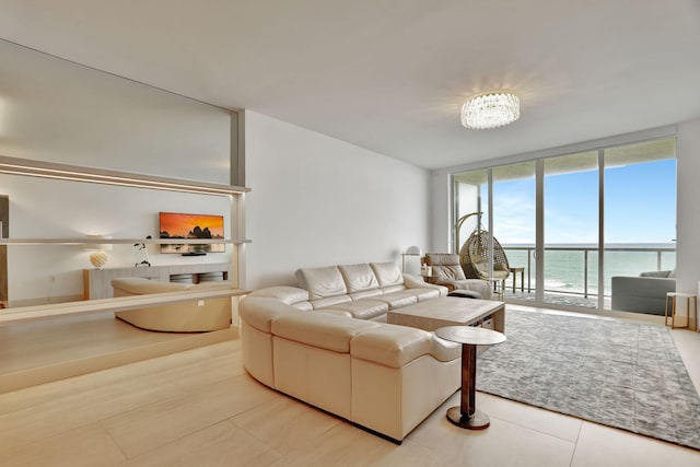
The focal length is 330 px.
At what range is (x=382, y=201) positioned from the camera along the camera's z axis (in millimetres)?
5996

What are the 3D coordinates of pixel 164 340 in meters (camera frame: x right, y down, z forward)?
(-2.01, 1.16, 3.59)

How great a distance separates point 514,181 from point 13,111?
6.98 metres

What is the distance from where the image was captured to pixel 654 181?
16.2 ft

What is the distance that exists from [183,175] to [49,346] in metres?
3.66

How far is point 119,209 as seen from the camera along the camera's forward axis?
449 centimetres

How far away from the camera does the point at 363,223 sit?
5594mm

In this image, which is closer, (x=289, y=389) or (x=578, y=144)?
(x=289, y=389)

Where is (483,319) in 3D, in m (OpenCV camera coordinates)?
(1.44, 0.93, 3.57)

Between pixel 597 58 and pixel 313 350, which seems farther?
pixel 597 58

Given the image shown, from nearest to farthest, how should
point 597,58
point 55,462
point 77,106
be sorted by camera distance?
1. point 55,462
2. point 597,58
3. point 77,106

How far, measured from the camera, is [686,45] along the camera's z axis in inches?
104

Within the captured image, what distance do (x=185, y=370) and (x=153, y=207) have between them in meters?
3.55

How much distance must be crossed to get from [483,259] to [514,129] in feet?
9.20

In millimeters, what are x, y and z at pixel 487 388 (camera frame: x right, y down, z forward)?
(1067, 1208, 2580)

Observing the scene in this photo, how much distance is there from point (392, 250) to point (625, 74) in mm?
4022

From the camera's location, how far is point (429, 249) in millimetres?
7312

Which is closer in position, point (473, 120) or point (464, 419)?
point (464, 419)

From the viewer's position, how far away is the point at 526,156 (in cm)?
596

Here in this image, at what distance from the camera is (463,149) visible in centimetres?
571

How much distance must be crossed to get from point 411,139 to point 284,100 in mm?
2225

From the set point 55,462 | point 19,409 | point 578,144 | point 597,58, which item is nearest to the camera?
point 55,462

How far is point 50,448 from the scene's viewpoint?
6.05 feet
